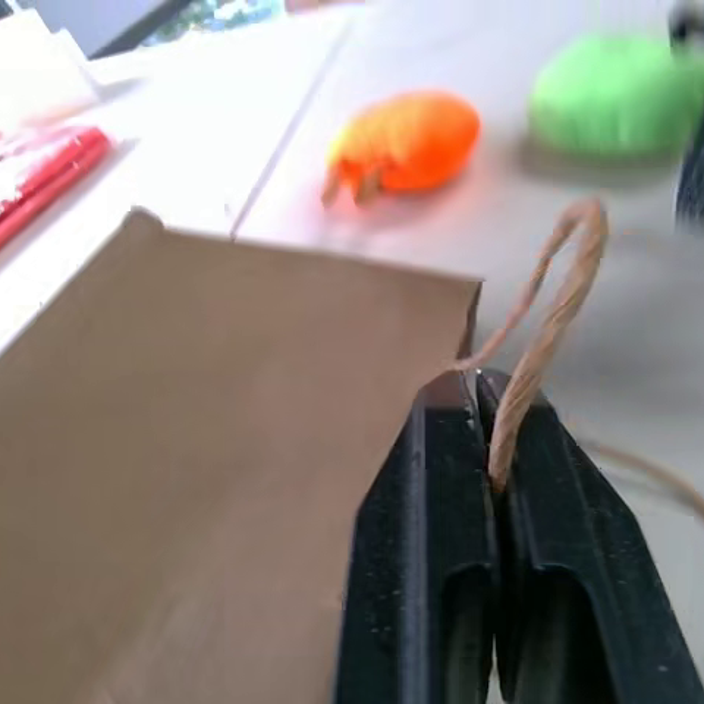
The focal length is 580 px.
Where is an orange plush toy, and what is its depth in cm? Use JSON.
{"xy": [409, 143], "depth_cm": 29.8}
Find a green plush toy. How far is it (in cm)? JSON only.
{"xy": [615, 96], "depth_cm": 28.3}
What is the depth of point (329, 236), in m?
0.326
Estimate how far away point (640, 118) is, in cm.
27.7
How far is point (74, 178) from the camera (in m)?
0.468
